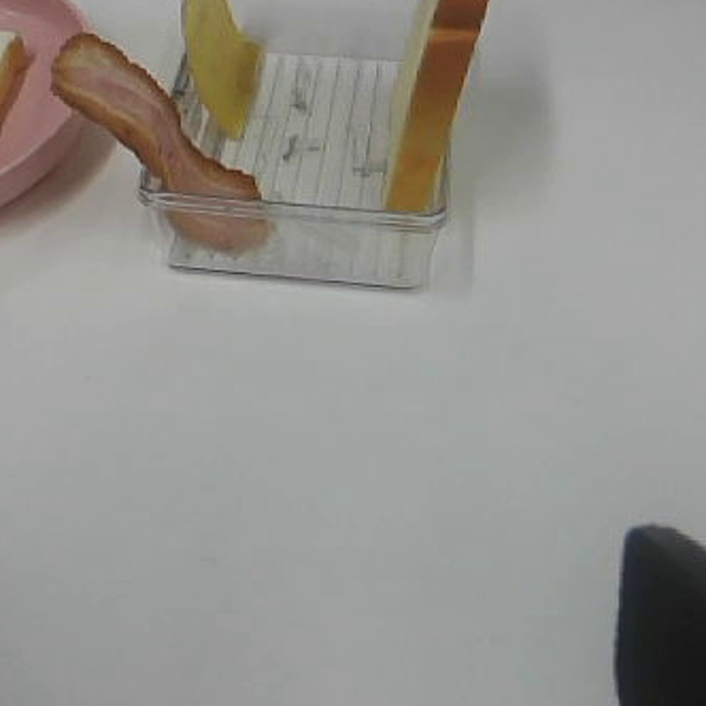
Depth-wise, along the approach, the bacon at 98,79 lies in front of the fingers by 36 centimeters.
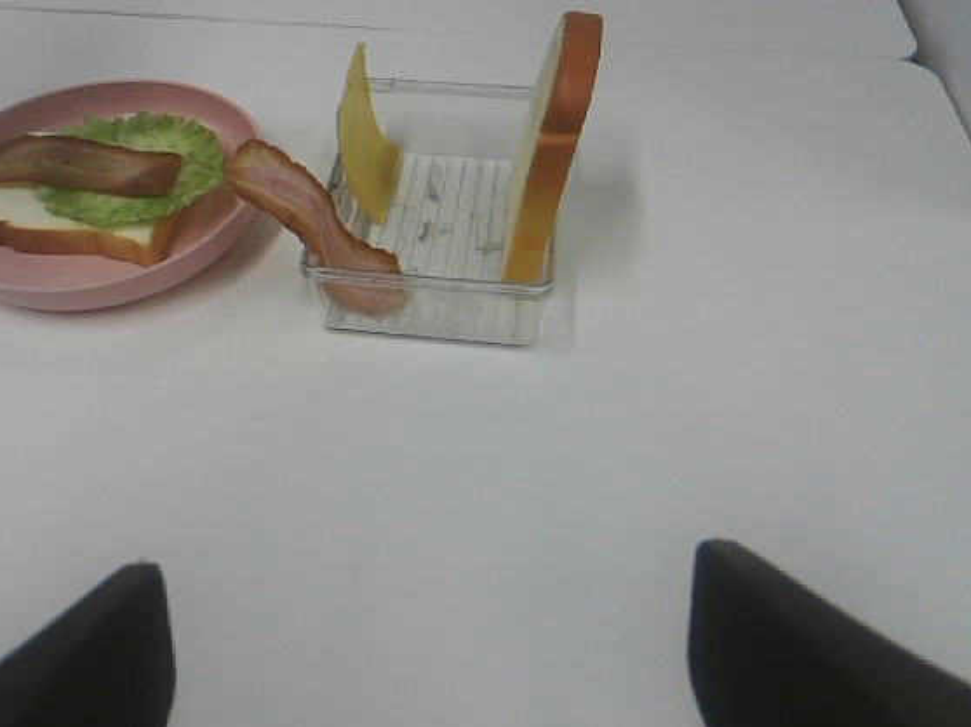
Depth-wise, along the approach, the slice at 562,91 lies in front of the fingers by 35 centimeters.
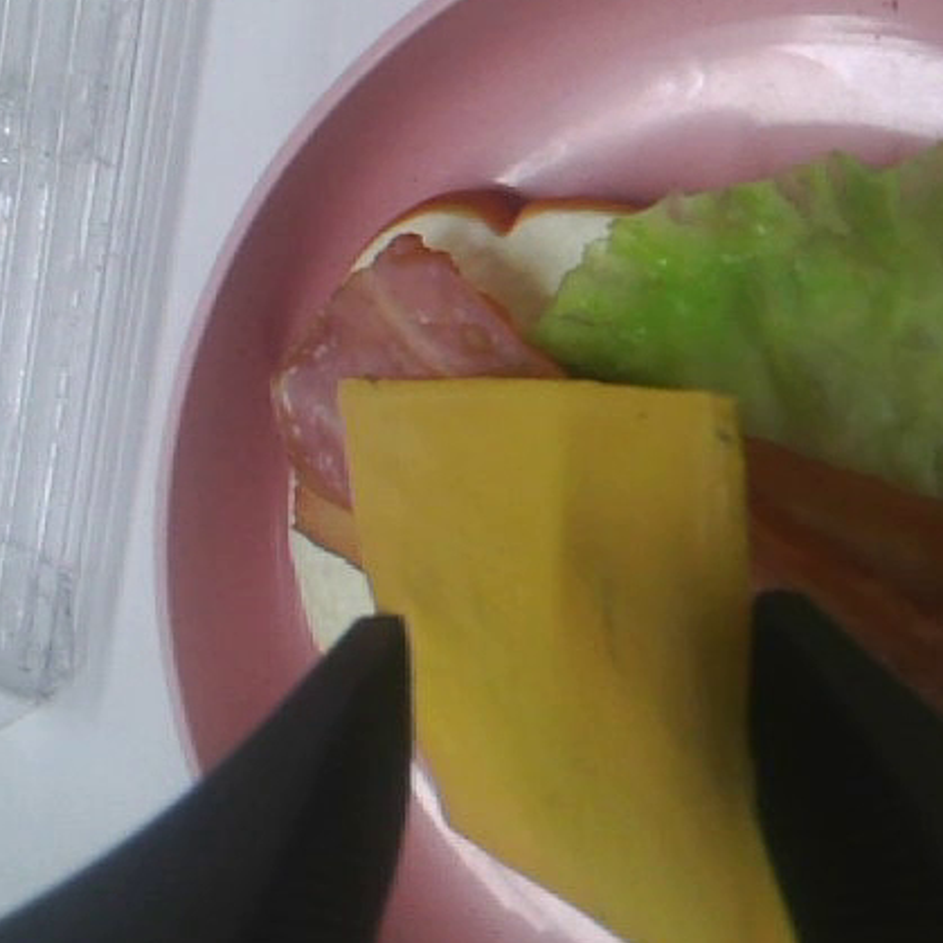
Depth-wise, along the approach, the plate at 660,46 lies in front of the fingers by 9 centimeters.
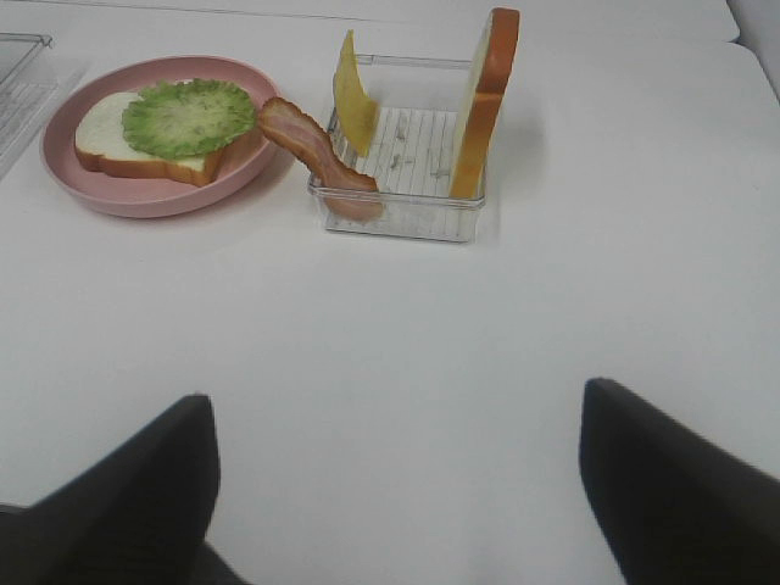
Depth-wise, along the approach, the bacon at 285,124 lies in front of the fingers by 36 centimeters.
